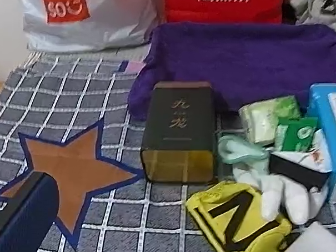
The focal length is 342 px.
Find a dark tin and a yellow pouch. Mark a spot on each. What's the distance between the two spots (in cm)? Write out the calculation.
Dark tin: at (179, 134), depth ≈ 36.3 cm
Yellow pouch: at (242, 226), depth ≈ 31.7 cm
Gap across the image ≈ 10.8 cm
Depth gap = 36.3 − 31.7 = 4.6 cm
Straight-line distance = √(gap across the image² + depth gap²) = √(10.8² + 4.6²) = 11.7 cm
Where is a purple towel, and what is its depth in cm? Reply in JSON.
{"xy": [247, 59], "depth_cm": 58.8}
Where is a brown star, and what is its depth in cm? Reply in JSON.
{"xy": [75, 176], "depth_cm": 38.4}
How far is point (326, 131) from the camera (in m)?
0.38
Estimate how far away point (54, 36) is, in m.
0.58
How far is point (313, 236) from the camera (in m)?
0.29
